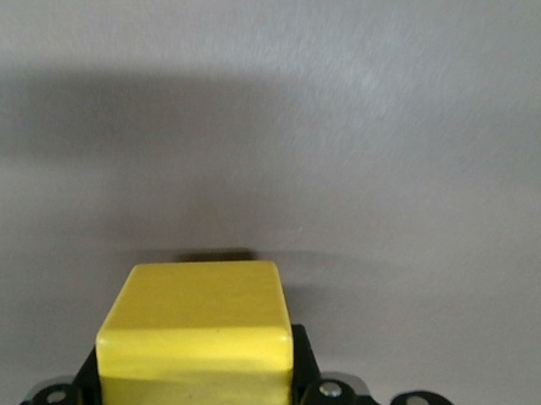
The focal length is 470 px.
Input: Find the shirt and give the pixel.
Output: no shirt in this image
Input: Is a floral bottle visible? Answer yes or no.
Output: no
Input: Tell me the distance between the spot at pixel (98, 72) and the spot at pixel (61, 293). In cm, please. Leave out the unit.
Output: 8.3
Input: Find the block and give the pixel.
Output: (194, 328)
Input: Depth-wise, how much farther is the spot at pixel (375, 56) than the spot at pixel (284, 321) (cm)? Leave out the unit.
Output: 3.8
